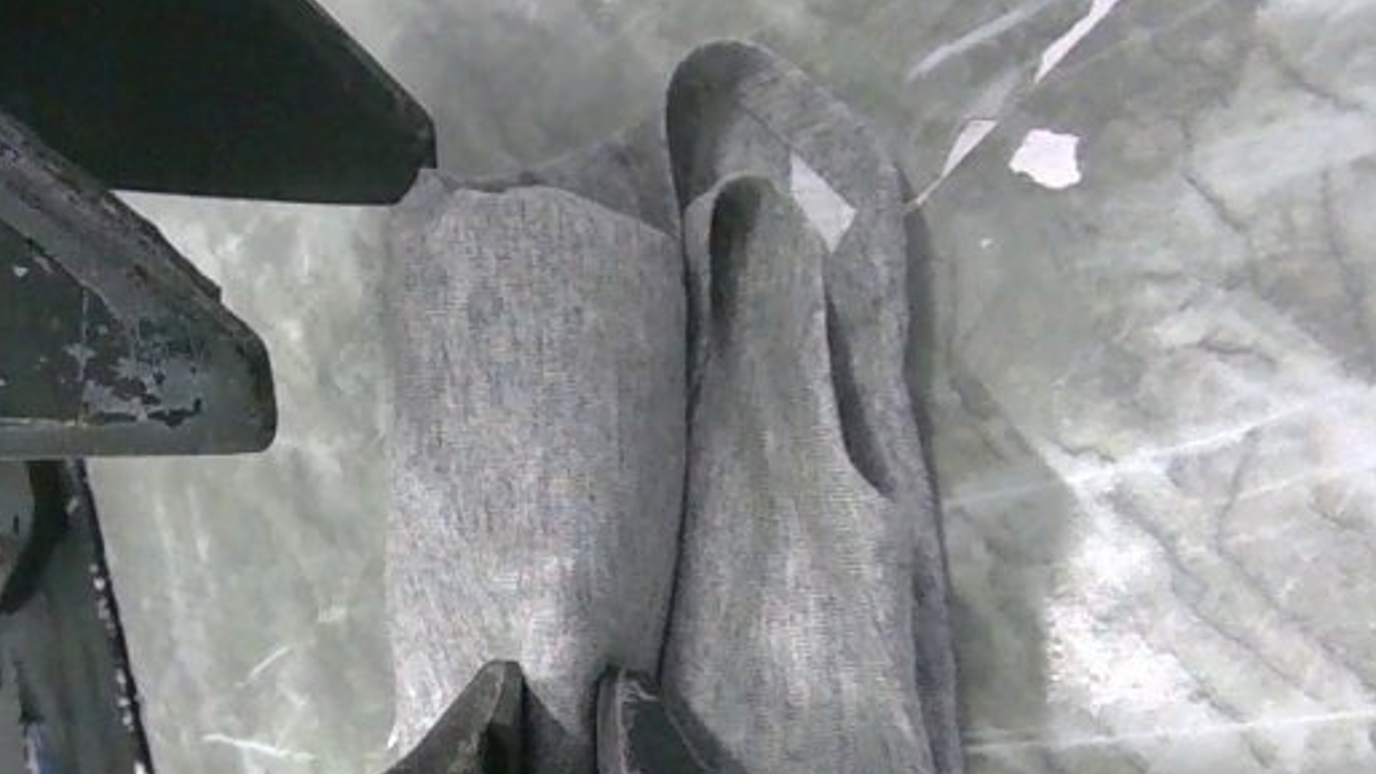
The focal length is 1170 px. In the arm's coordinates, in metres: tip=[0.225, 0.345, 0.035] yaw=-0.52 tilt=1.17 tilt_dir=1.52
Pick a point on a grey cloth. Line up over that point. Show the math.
Grey cloth: pixel (665, 494)
Spot straight below the gripper: (696, 691)
Gap right in the picture ≈ 0.010 m, after correcting for the viewing angle (in raw pixels, the point is left of the landing spot)
Gap up in the picture ≈ 0.027 m
Picture right, in the arm's axes = (cos(yaw), sin(yaw)) = (cos(-0.52), sin(-0.52)) = (0.868, -0.497)
Picture up, in the arm's axes = (-sin(yaw), cos(yaw)) = (0.497, 0.868)
Move = gap right * picture right + gap up * picture up = 0.010 * (0.868, -0.497) + 0.027 * (0.497, 0.868) = (0.022, 0.018) m
New position = tip + move = (0.225, 0.345) + (0.022, 0.018) = (0.247, 0.363) m
Length of the move = sqrt(0.022^2 + 0.018^2) = 0.028 m
Already lined up (within 0.02 m)? 0.028 >= 0.02, so no
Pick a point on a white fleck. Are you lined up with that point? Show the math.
White fleck: pixel (1042, 159)
Spot straight below the gripper: (696, 691)
Gap right in the picture ≈ 0.055 m
Gap up in the picture ≈ 0.061 m
Picture right, in the arm's axes = (cos(yaw), sin(yaw)) = (cos(-0.52), sin(-0.52)) = (0.868, -0.497)
Picture up, in the arm's axes = (-sin(yaw), cos(yaw)) = (0.497, 0.868)
Move = gap right * picture right + gap up * picture up = 0.055 * (0.868, -0.497) + 0.061 * (0.497, 0.868) = (0.078, 0.026) m
New position = tip + move = (0.225, 0.345) + (0.078, 0.026) = (0.303, 0.371) m
Length of the move = sqrt(0.078^2 + 0.026^2) = 0.082 m
Lined up (within 0.02 m)? 0.082 >= 0.02, so no
